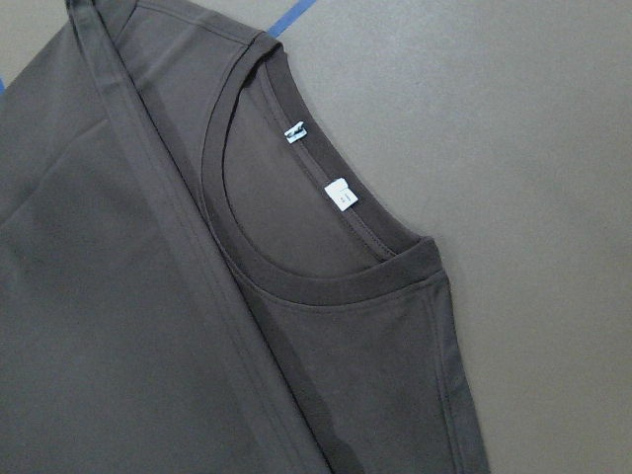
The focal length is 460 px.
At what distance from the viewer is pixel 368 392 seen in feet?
0.829

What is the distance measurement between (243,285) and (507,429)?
0.169 meters

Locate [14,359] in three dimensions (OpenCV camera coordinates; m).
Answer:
(-0.239, 0.098, 0.360)

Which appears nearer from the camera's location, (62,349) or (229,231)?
(229,231)

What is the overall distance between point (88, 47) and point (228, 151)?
18.0 centimetres

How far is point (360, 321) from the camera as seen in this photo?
0.857 ft

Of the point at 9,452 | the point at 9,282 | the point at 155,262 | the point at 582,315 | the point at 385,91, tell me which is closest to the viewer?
the point at 582,315

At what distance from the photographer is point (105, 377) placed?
32.3cm

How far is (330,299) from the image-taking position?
0.885ft

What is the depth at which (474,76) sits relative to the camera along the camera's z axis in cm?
25.9

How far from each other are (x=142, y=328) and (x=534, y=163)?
269mm

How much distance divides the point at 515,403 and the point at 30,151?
1.360 ft

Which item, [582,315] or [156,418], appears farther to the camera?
[156,418]

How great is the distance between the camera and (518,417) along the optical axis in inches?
8.85

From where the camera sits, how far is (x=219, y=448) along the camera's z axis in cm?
28.0

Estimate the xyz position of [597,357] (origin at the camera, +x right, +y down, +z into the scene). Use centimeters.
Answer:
(13.3, 5.8, 21.6)

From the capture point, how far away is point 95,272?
34.2 cm

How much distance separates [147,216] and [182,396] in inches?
5.05

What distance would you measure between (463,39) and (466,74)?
0.073 ft

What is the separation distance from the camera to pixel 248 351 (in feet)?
0.928

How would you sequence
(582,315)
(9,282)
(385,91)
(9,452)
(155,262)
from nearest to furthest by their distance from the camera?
(582,315) < (385,91) < (155,262) < (9,452) < (9,282)

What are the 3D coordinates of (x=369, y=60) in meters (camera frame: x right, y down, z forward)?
(0.033, -0.109, 0.286)
